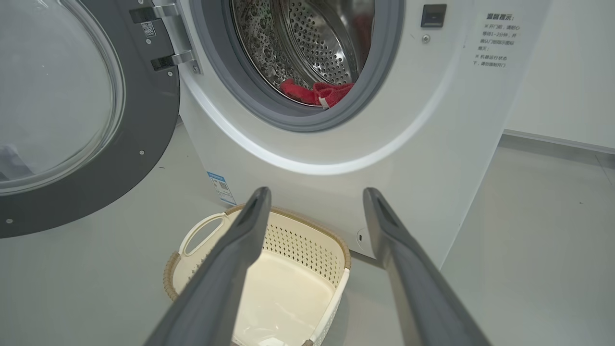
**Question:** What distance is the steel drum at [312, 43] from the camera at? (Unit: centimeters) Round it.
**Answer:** Looks like 66 centimeters.

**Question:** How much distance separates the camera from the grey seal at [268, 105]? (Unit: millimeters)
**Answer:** Depth: 411 millimeters.

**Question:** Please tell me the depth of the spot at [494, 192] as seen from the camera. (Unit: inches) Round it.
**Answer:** Maybe 25 inches.

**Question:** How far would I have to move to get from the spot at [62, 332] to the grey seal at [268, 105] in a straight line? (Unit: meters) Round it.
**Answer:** About 0.61 meters, straight-line.

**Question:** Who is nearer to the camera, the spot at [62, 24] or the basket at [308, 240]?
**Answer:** The spot at [62, 24] is nearer.

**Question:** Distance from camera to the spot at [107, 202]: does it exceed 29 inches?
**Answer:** No.

